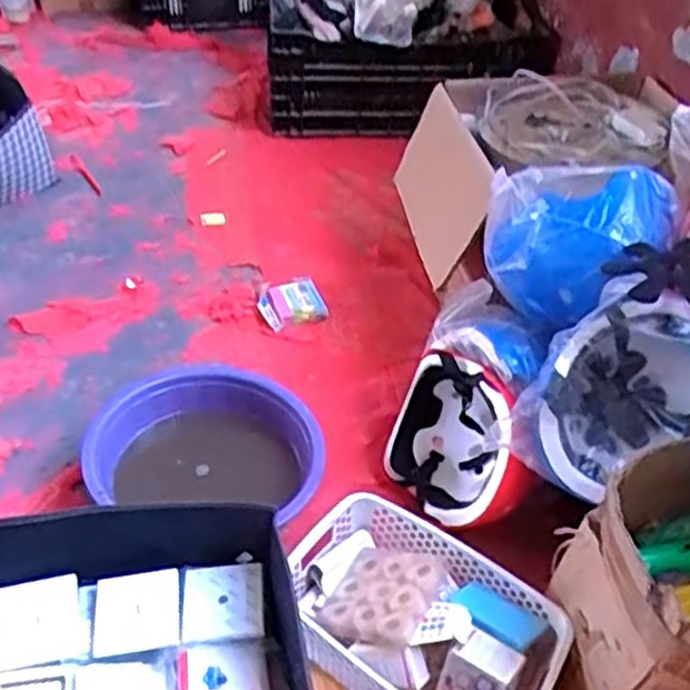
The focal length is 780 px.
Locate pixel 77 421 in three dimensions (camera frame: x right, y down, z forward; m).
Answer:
(-0.399, 0.114, 1.144)

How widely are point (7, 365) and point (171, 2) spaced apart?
1.26 meters

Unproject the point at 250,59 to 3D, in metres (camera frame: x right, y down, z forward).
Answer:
(-0.258, -0.774, 2.181)

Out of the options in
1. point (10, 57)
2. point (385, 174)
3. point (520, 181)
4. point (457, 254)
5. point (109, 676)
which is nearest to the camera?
point (109, 676)

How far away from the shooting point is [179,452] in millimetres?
1029

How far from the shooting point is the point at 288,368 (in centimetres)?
123.3

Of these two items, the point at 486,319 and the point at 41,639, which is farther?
the point at 486,319

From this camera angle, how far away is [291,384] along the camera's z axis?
1217 millimetres

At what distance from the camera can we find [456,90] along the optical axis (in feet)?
4.15

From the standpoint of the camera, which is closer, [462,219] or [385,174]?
[462,219]

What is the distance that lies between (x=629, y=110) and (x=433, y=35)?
25.27 inches

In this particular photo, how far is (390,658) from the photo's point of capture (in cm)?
79.6

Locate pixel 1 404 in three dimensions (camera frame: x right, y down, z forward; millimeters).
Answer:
(-519, 90, 1157)

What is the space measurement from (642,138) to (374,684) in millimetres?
886

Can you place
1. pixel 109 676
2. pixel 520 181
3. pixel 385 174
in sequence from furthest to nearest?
pixel 385 174
pixel 520 181
pixel 109 676

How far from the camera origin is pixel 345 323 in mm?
1341

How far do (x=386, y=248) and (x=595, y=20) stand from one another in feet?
1.93

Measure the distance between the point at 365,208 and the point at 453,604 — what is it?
3.167 feet

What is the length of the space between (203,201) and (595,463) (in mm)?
1011

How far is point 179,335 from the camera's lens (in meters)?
1.29

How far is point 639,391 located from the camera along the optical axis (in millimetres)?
937

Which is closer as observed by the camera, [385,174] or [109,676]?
[109,676]

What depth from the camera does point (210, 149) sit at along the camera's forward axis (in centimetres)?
173.4
